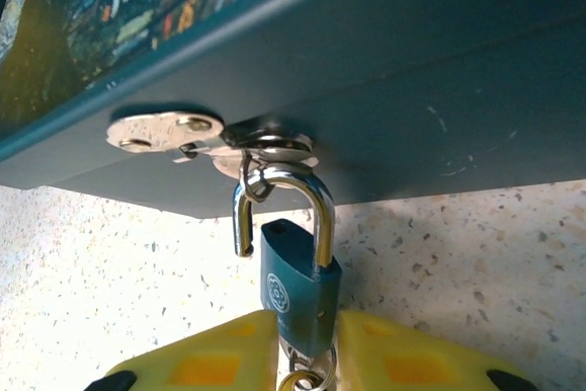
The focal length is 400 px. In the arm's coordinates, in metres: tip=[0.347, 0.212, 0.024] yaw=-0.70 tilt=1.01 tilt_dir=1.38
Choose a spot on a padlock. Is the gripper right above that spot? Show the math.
Padlock: pixel (299, 269)
Spot straight below the gripper: (307, 329)
Error right in the picture ≈ 0.007 m (measured in the arm's xy plane; from this camera angle, the point appears left of the landing spot)
Error up in the picture ≈ 0.011 m
Picture right, in the arm's axes = (cos(yaw), sin(yaw)) = (cos(-0.70), sin(-0.70)) = (0.765, -0.644)
Picture up, in the arm's axes = (-sin(yaw), cos(yaw)) = (0.644, 0.765)
Move = error right × picture right + error up × picture up = 0.007 × (0.765, -0.644) + 0.011 × (0.644, 0.765) = (0.012, 0.004) m
Goal = tip + move = (0.347, 0.212) + (0.012, 0.004) = (0.359, 0.216) m
Distance to move = √(0.012² + 0.004²) = 0.013 m
Lined up (within 0.02 m)? 0.013 < 0.02, so yes
